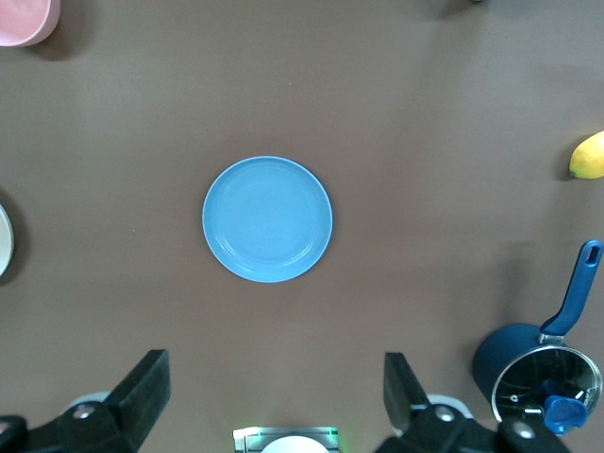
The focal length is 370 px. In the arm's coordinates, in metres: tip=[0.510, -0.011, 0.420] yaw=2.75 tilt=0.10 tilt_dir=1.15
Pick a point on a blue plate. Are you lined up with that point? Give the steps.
Blue plate: pixel (267, 221)
Where the gripper would land: (295, 208)
Offset right in the picture ≈ -0.045 m
Offset up in the picture ≈ -0.021 m
Picture right, in the arm's axes = (cos(yaw), sin(yaw)) = (cos(2.75), sin(2.75)) = (-0.924, 0.382)
Picture up, in the arm's axes = (-sin(yaw), cos(yaw)) = (-0.382, -0.924)
Move = offset right × picture right + offset up × picture up = -0.045 × (-0.924, 0.382) + (-0.021) × (-0.382, -0.924) = (0.050, 0.002) m
New position = tip + move = (0.510, -0.011) + (0.050, 0.002) = (0.560, -0.009) m
Length of the move = √(0.050² + 0.002²) = 0.050 m
Lined up (within 0.02 m)? 0.050 ≥ 0.02, so no
